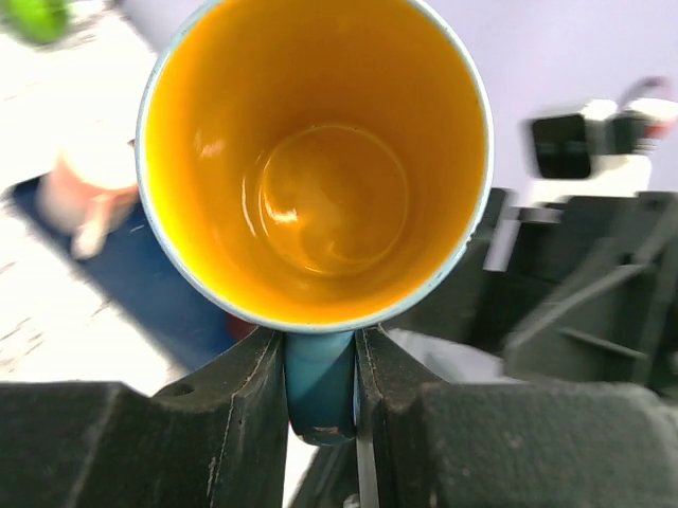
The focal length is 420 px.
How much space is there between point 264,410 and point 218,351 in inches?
17.85

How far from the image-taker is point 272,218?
154 mm

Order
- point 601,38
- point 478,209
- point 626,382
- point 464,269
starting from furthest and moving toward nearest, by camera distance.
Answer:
point 601,38 → point 464,269 → point 626,382 → point 478,209

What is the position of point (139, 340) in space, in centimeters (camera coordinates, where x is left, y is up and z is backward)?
(22.4, -9.0, -45.7)

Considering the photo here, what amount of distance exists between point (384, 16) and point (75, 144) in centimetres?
41.8

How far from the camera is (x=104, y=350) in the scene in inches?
16.84

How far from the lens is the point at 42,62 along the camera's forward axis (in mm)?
530

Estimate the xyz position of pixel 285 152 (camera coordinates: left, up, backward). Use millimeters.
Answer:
(21, 39, -153)

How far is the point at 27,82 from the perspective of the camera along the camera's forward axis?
504 mm

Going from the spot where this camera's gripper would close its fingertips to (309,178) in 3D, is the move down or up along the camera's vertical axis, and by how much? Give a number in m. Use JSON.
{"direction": "up", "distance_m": 0.049}

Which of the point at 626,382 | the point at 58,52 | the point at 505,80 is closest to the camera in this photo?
the point at 626,382

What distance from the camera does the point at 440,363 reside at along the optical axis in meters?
0.824

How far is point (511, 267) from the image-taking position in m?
0.259

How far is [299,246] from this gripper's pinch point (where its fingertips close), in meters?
0.026

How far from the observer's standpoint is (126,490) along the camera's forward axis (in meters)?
0.042

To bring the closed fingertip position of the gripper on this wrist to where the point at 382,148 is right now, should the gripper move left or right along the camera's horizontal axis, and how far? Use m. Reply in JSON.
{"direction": "right", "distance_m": 0.021}

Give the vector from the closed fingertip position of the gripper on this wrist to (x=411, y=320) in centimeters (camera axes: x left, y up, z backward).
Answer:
(-4.3, -1.4, -7.0)

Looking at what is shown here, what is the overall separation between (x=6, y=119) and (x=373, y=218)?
1.719ft

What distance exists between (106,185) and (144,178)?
369mm

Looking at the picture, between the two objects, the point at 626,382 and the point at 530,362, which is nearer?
the point at 530,362

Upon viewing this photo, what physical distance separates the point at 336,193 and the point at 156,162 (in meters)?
0.067

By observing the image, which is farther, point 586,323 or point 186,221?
point 586,323

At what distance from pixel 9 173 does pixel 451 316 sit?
0.487 meters

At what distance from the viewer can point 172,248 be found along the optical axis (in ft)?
0.320

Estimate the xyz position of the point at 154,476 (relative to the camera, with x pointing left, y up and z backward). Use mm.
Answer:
(22, -25, -47)

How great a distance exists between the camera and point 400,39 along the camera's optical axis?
106mm

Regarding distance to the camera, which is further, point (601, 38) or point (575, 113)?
point (601, 38)
